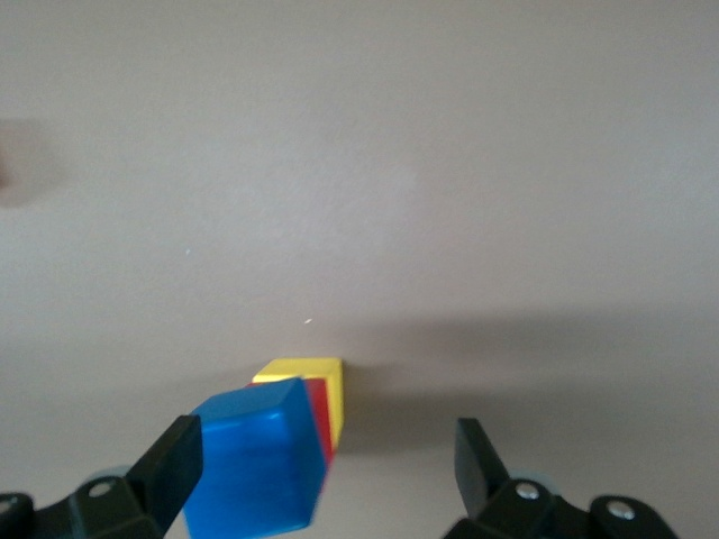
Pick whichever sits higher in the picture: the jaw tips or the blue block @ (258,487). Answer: the jaw tips
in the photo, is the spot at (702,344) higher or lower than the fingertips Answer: higher
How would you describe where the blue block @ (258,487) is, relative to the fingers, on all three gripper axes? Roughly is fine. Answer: 3 centimeters to the left, 3 centimeters down, 0 centimeters forward
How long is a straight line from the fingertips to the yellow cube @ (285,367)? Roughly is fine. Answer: 13 centimeters
